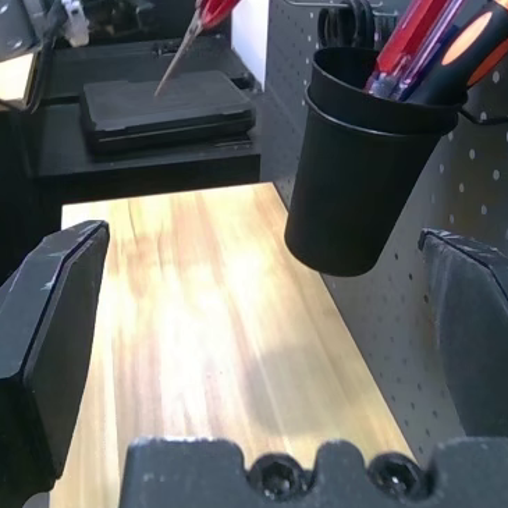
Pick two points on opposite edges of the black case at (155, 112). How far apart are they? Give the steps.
True span ≈ 33.8 cm
Opposite edges: (81, 120), (251, 102)
Span in pixels = √((251 - 81)² + (120 - 102)²) = 171 px
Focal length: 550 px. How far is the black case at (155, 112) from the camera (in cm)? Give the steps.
Depth = focal length × true span / span in pixels = 550 × 33.8 / 171 = 108.7 cm
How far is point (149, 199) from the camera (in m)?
0.738
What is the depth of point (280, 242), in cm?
66.8
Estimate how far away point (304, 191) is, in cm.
31.6
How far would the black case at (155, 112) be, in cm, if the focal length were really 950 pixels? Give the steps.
Depth = focal length × true span / span in pixels = 950 × 33.8 / 171 = 187.8 cm
